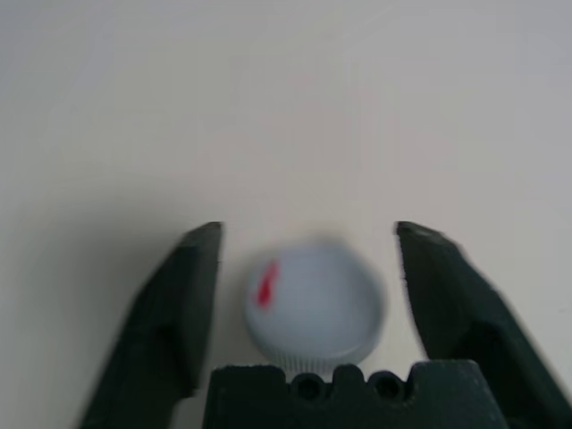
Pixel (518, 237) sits 0.167 m from the camera.
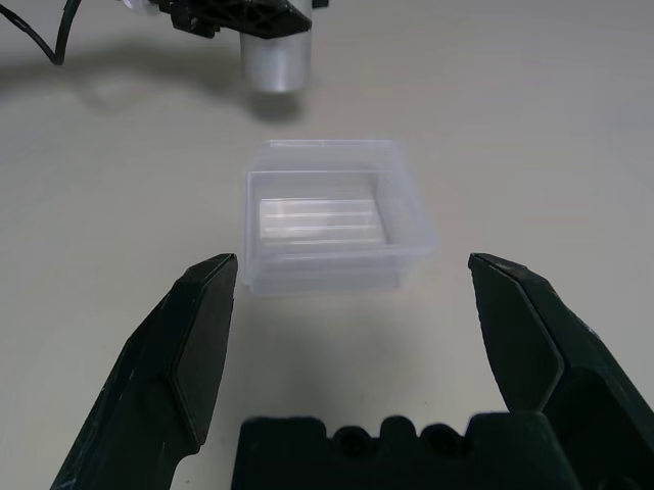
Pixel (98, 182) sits 0.299 m from the camera.
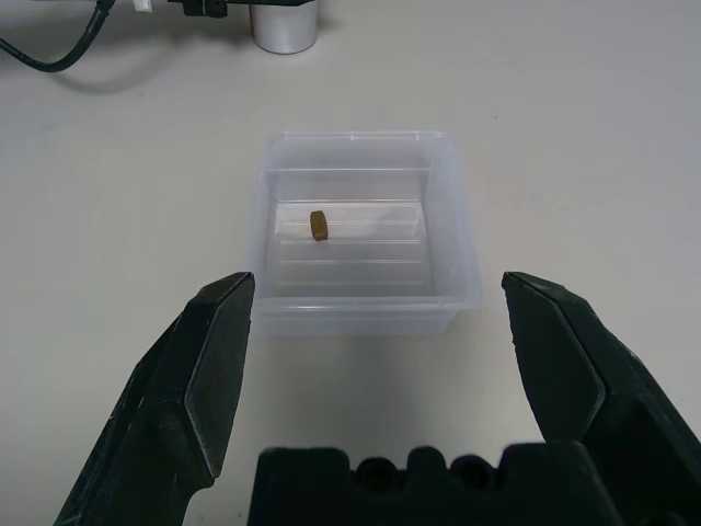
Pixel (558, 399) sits 0.091 m from the camera.
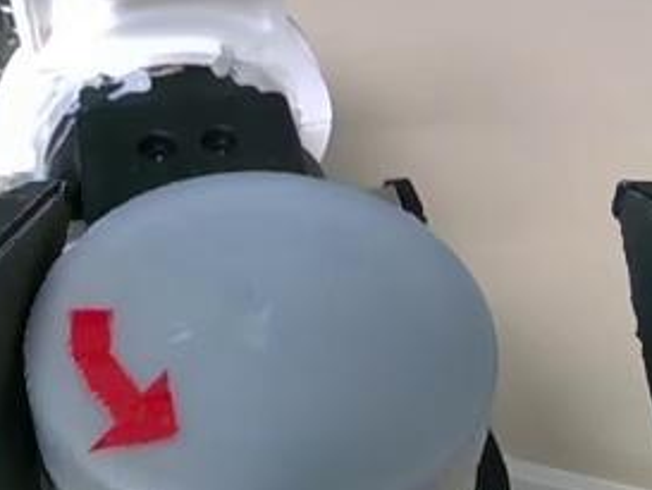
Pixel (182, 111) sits 0.161 m from the camera.
